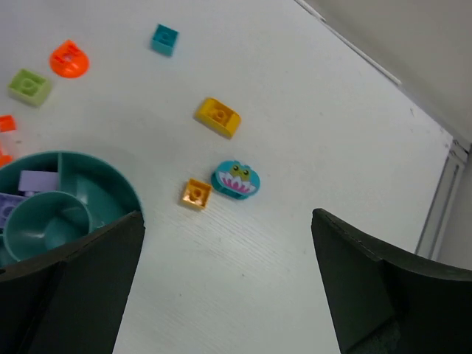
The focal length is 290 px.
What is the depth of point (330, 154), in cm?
48.2
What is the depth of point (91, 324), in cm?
9.5
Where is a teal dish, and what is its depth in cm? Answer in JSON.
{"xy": [94, 195], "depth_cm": 33.2}
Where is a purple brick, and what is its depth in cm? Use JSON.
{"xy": [33, 181], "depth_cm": 26.8}
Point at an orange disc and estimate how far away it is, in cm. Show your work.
Pixel: (68, 60)
Edges: (57, 73), (80, 50)
Size in pixels = √((80 − 57)² + (73 − 50)²) = 33 px
Physical size ≈ 4.2 cm
Distance = focal length × physical size ÷ size in pixels = 290 × 4.2 ÷ 33 = 36.9 cm
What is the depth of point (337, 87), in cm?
52.2
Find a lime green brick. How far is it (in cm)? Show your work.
Pixel: (28, 86)
Edges: (23, 101), (36, 73)
Size in pixels = √((36 − 23)² + (101 − 73)²) = 31 px
Physical size ≈ 3.7 cm
Distance = focal length × physical size ÷ size in pixels = 290 × 3.7 ÷ 31 = 34.6 cm
